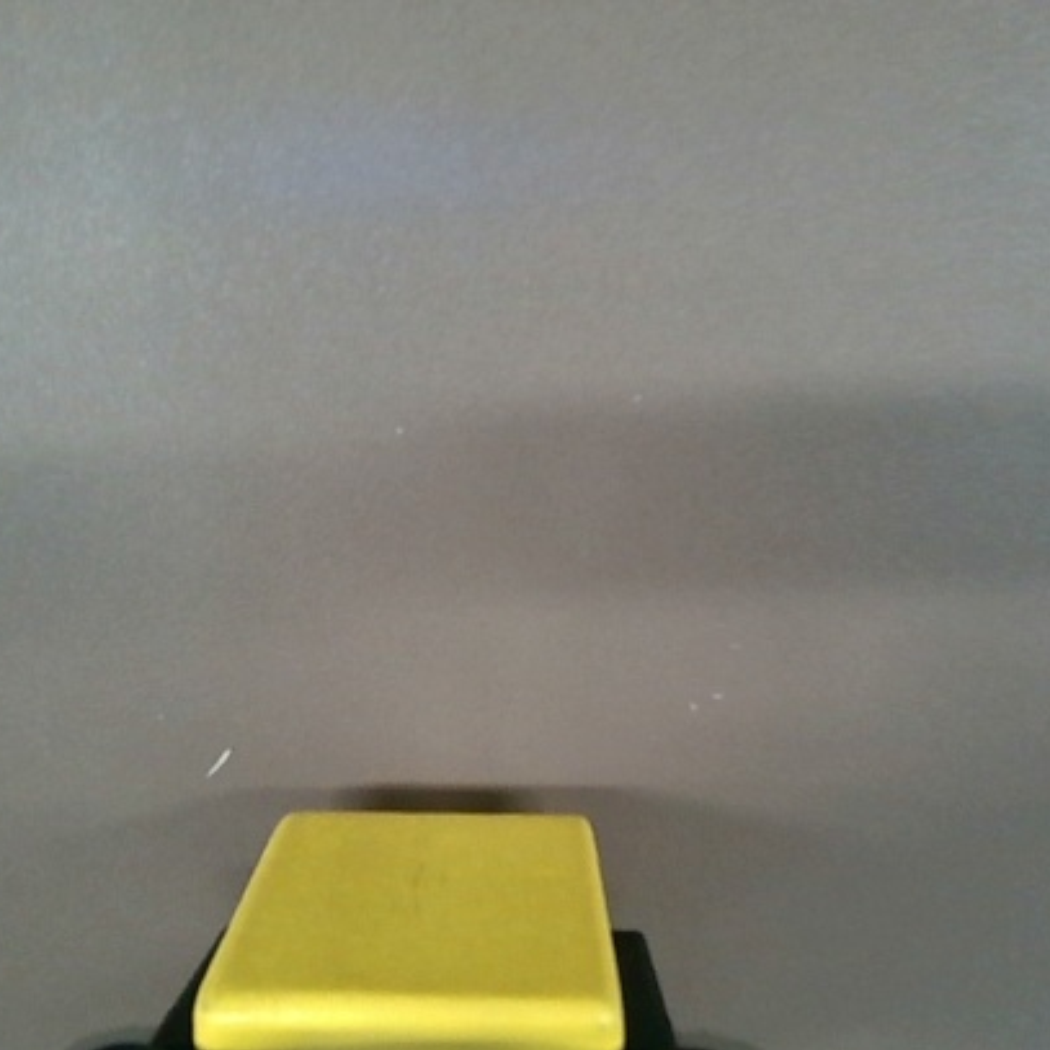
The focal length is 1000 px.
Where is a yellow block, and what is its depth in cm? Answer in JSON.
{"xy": [416, 958], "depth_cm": 12.3}
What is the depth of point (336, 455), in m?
0.160
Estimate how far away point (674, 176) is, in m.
0.148
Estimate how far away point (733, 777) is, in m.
0.172
